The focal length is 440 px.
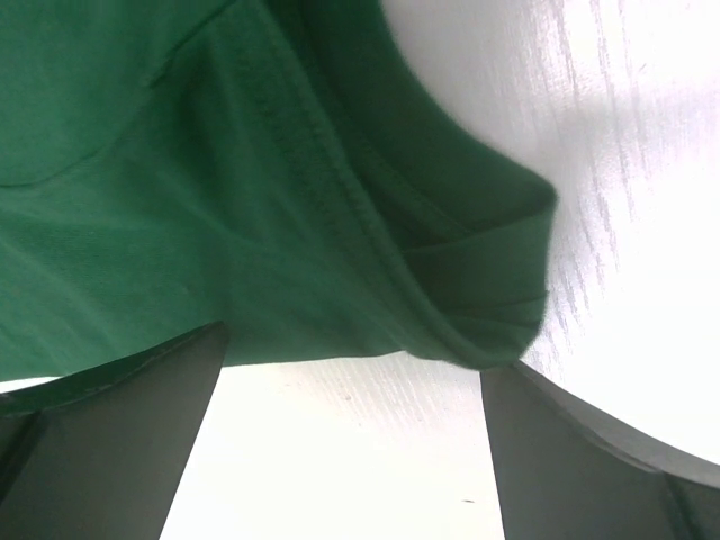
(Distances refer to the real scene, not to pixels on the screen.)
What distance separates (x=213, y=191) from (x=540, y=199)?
0.357ft

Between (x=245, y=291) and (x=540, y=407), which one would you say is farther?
(x=245, y=291)

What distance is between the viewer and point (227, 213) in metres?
0.149

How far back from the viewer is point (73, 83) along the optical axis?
133 mm

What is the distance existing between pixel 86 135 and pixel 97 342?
0.304 ft

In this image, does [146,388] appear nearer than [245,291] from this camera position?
Yes

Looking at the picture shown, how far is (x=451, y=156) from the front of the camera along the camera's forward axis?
13.9 centimetres

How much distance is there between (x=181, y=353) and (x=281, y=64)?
8.5 cm

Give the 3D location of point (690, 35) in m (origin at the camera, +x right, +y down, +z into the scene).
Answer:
(0.087, -0.066, 0.115)

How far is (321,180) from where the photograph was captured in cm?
13.5

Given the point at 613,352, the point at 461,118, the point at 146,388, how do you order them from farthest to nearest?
the point at 613,352
the point at 461,118
the point at 146,388

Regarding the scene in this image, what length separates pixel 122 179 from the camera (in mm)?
146

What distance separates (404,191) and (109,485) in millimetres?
112

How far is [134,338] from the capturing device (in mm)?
182

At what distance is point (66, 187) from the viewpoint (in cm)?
14.8

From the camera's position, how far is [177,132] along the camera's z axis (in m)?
0.138

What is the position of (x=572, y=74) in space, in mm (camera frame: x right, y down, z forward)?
(59, -59, 123)

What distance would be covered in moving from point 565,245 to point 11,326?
0.776ft

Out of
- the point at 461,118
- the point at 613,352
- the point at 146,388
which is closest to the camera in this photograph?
the point at 146,388

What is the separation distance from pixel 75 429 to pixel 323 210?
0.292 ft

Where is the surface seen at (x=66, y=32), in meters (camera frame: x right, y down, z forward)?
(-0.087, -0.073, 0.125)

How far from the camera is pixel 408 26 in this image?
0.120 meters
